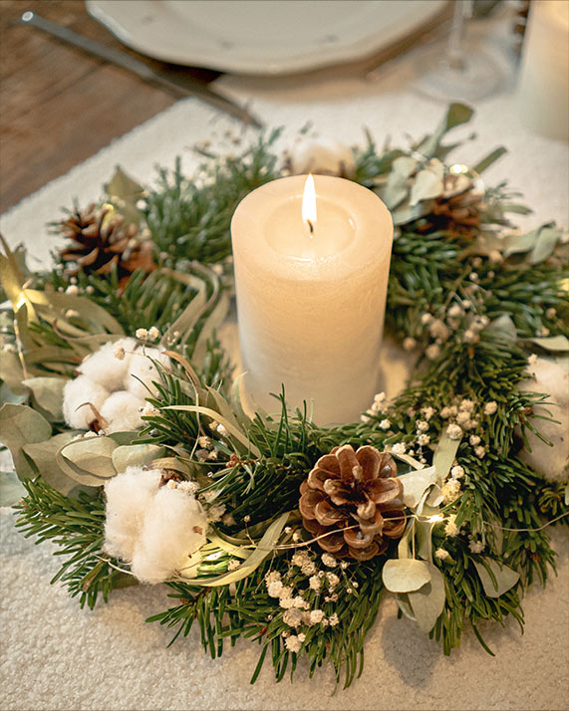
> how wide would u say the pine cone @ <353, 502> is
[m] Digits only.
0.04
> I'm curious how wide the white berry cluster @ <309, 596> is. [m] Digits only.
0.03
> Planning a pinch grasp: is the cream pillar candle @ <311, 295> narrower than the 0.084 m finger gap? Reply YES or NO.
YES
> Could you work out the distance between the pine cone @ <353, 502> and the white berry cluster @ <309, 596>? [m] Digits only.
0.04
